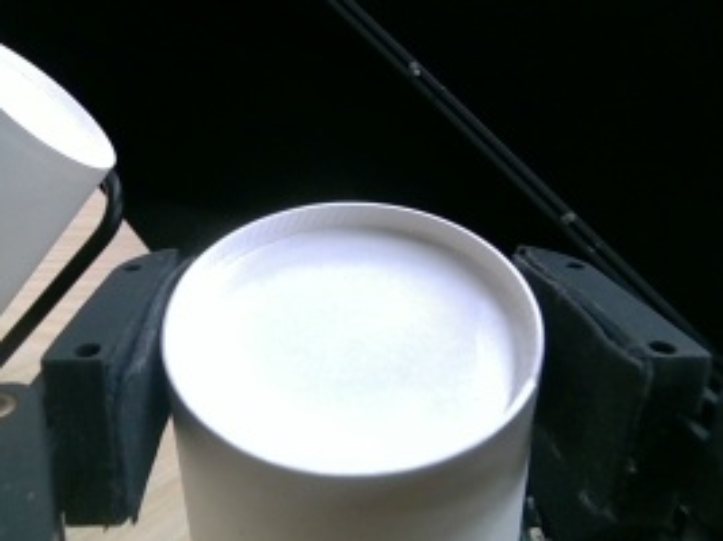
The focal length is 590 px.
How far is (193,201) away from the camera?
1.183 metres

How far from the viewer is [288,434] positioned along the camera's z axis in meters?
0.075

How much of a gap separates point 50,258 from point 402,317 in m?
0.366

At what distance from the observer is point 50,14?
1.232 metres

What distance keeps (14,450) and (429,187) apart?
107.9 cm

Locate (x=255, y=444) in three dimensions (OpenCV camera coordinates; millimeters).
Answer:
(-13, 22, 72)

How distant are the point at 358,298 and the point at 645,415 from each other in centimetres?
4.1

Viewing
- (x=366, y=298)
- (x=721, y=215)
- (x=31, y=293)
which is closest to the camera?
(x=366, y=298)

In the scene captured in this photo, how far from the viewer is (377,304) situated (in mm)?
92

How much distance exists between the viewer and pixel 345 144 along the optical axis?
44.69 inches

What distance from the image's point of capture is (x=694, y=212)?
102.0 centimetres

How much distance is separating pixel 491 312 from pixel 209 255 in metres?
0.045

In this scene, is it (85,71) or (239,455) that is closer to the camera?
(239,455)

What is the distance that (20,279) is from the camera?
0.167 metres

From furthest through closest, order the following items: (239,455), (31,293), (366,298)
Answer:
(31,293)
(366,298)
(239,455)

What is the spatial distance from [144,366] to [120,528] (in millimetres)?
234

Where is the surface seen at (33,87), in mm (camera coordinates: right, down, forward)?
(-97, -54, 161)

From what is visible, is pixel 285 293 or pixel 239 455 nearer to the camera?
pixel 239 455

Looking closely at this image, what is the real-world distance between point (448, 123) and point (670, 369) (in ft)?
3.485

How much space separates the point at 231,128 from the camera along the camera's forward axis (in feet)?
3.848

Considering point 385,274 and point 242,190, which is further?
point 242,190

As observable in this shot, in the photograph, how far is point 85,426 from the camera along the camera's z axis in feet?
0.222

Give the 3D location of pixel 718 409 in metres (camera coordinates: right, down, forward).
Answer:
(0.040, 0.016, 0.071)
